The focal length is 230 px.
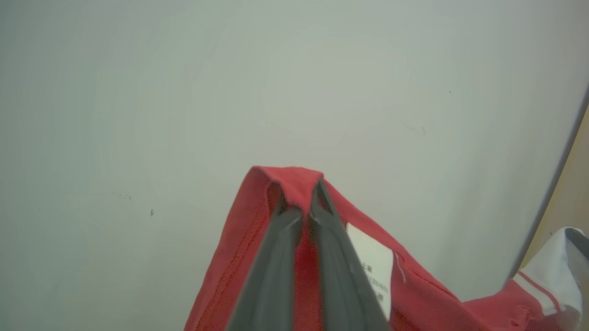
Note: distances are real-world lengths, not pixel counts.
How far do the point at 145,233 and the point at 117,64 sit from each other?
21.3 cm

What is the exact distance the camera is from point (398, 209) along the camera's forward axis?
1.952ft

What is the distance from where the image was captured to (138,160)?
275mm

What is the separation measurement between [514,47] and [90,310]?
3.632ft

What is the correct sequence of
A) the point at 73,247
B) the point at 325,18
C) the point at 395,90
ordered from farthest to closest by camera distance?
the point at 395,90 → the point at 325,18 → the point at 73,247

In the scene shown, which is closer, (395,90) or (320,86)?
(320,86)

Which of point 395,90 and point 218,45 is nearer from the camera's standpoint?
point 218,45

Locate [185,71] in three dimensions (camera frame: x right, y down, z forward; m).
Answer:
(-0.136, -0.129, 0.272)

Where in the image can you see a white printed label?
(373,261)

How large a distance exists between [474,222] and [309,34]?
2.535 ft

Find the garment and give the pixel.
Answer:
(239, 257)

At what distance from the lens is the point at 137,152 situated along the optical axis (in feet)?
0.90

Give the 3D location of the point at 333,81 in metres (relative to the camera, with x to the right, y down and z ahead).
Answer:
(0.061, -0.151, 0.359)

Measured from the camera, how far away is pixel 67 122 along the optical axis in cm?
23.5

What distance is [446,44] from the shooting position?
1.638 ft

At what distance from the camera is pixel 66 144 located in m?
0.24

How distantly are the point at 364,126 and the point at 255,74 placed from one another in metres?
0.23

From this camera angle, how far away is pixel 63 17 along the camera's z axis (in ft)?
0.85

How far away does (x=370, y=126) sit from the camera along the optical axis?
0.44 metres
